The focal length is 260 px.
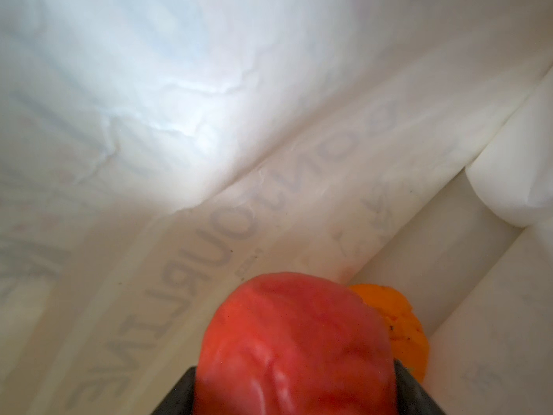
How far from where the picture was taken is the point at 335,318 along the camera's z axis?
7.3cm

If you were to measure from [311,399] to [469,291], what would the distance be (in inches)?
6.36

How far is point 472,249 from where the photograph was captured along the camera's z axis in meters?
0.172

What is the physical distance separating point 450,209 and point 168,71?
0.635 ft

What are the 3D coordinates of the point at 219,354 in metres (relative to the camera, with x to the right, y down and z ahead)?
(-0.015, 0.038, 0.071)

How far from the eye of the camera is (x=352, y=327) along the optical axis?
0.072 m

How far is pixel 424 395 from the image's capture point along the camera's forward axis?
0.234 ft

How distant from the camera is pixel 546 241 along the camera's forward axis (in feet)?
0.503

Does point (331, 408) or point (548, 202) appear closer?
point (331, 408)

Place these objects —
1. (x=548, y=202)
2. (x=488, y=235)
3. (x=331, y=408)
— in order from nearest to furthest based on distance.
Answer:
(x=331, y=408), (x=548, y=202), (x=488, y=235)

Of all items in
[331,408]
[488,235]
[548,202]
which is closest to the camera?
[331,408]

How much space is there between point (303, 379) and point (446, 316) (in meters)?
0.156

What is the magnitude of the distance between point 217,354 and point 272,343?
0.68 inches

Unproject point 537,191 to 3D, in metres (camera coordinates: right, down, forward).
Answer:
(0.152, -0.009, 0.147)

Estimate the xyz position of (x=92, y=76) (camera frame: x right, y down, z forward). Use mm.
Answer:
(-39, -26, 60)

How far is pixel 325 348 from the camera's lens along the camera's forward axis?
0.217ft

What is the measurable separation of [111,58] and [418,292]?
199 mm

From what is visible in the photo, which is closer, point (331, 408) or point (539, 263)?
point (331, 408)

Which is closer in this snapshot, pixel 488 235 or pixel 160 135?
pixel 160 135

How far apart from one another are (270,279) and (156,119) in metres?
0.051

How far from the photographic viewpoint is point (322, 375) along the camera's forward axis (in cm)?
6.2

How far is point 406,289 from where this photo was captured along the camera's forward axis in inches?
7.18

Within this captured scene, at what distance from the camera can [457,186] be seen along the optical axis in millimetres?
184
